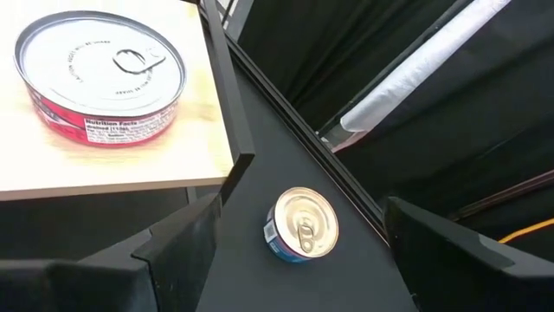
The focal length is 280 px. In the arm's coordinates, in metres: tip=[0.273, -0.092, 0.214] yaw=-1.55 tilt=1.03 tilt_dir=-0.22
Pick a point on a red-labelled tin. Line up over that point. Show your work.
Red-labelled tin: at (103, 78)
Spot straight below the gripper: (205, 296)
Offset right in the picture ≈ -0.101 m
Offset up in the picture ≈ 0.080 m
Picture right, in the arm's axes = (cos(yaw), sin(yaw)) = (cos(-1.55), sin(-1.55)) = (0.021, -1.000)
Picture up, in the arm's axes = (-sin(yaw), cos(yaw)) = (1.000, 0.021)
Move = offset right × picture right + offset up × picture up = -0.101 × (0.021, -1.000) + 0.080 × (1.000, 0.021) = (0.078, 0.103) m
Goal = tip + move = (0.273, -0.092) + (0.078, 0.103) = (0.351, 0.011) m
Distance to move = √(0.078² + 0.103²) = 0.129 m
Lined up before moving (within 0.02 m)? 0.129 ≥ 0.02, so no
